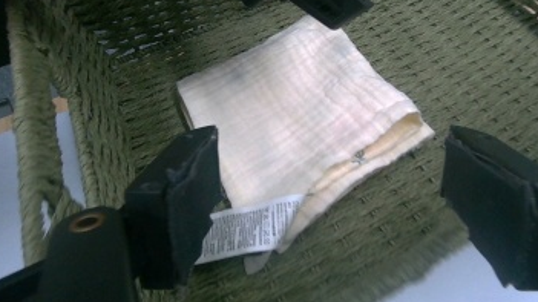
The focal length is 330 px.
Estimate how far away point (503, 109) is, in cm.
26.3
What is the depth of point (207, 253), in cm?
20.6
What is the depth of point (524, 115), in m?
0.26
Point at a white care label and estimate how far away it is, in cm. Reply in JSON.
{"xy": [250, 233], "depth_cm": 20.6}
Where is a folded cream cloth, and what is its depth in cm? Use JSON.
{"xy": [301, 106], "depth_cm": 24.1}
